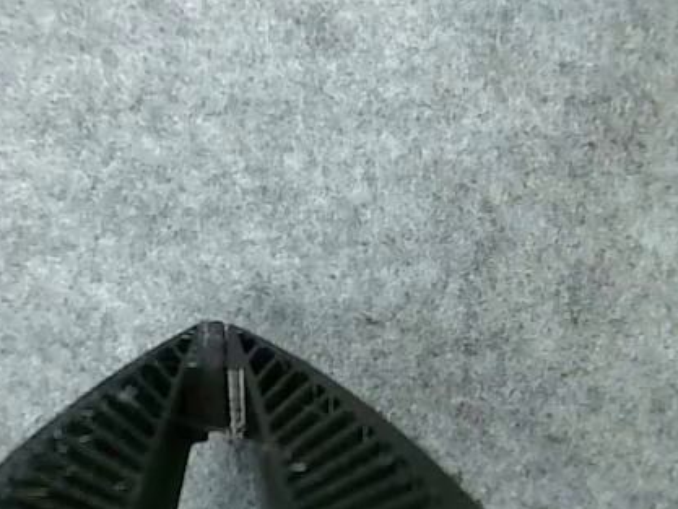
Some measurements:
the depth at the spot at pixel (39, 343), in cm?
About 13.5 centimeters

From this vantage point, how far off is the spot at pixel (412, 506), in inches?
About 3.6 inches

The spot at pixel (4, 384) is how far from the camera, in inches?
About 5.2 inches

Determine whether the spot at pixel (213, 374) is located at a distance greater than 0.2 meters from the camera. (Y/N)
N

